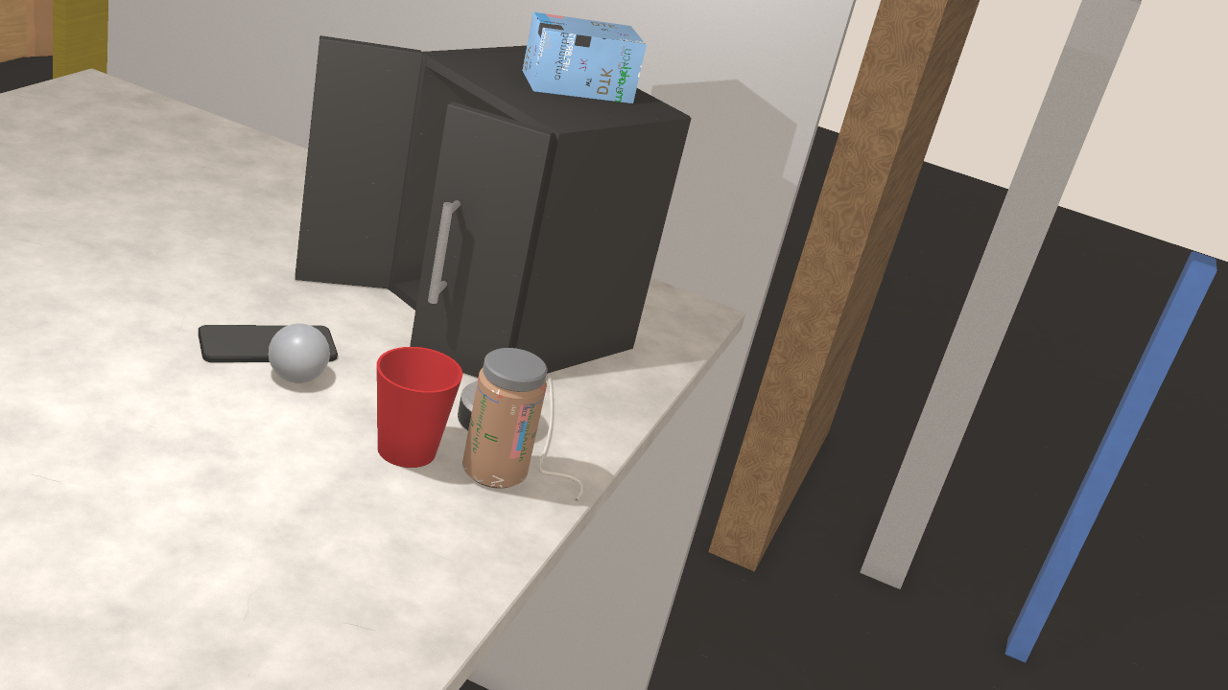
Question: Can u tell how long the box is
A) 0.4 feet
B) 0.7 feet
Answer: A

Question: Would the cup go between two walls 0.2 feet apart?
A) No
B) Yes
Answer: A

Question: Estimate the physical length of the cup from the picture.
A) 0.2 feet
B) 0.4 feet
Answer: B

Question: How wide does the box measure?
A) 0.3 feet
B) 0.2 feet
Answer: A

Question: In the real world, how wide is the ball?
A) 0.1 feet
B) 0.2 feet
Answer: B

